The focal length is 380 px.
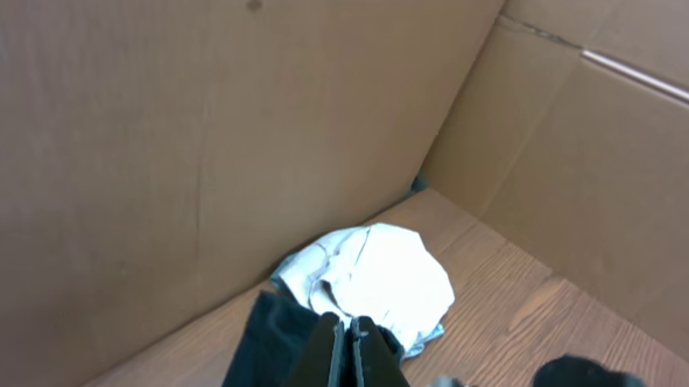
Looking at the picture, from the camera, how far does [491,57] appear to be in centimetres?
82.4

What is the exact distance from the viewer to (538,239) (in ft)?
2.952

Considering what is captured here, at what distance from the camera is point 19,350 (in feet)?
1.346

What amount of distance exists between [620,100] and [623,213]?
0.227 metres

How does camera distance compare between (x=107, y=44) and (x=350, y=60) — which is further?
(x=350, y=60)

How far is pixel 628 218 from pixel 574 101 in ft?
0.846

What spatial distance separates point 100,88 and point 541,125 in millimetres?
794

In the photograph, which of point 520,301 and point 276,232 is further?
point 520,301

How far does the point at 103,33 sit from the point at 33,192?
0.147 m

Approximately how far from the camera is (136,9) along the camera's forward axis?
0.280m

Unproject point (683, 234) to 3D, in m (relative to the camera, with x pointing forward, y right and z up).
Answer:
(0.692, 0.632, -0.077)

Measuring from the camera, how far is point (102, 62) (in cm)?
28.5

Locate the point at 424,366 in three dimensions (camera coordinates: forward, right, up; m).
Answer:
(0.652, 0.140, -0.301)

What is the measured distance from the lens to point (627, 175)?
0.720 metres

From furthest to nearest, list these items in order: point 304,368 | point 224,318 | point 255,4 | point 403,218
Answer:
1. point 403,218
2. point 224,318
3. point 255,4
4. point 304,368

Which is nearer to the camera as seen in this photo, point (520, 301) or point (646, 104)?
point (646, 104)

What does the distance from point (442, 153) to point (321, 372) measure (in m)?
0.990

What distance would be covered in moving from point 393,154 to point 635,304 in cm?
61.0

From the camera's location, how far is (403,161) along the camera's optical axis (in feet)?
2.938

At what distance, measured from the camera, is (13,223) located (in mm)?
316

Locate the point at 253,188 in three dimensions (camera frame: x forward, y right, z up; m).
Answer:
(0.532, -0.127, 0.007)

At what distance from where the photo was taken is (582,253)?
837mm

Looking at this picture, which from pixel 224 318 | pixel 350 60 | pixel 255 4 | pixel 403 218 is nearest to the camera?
pixel 255 4
